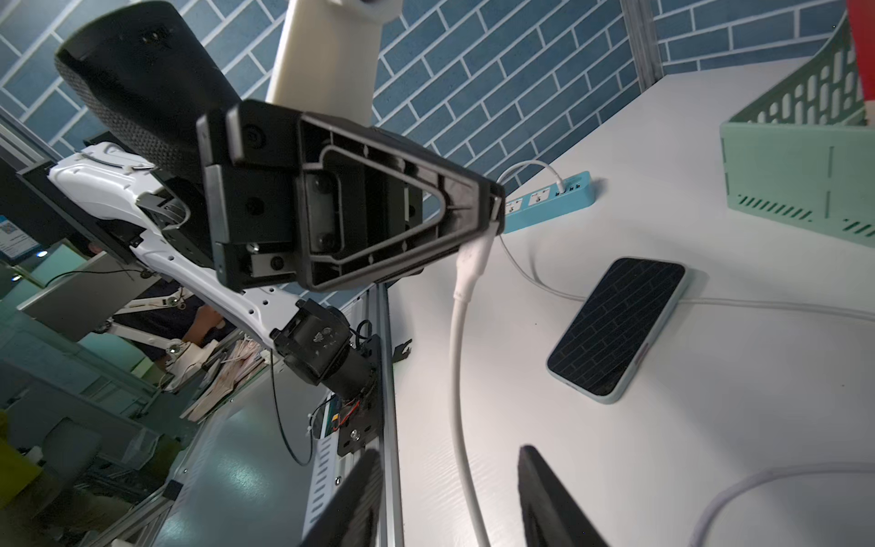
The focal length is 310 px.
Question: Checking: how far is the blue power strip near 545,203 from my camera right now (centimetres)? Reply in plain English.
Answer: The distance from the camera to the blue power strip near 545,203 is 48.8 cm.

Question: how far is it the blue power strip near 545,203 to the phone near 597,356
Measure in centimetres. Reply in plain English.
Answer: The 3D distance between the blue power strip near 545,203 and the phone near 597,356 comes to 27.5 cm.

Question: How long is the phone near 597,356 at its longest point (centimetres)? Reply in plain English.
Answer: At its longest, the phone near 597,356 measures roughly 14.9 cm.

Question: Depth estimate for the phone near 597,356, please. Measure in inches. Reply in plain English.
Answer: The distance between the lens and the phone near 597,356 is 11.1 in.

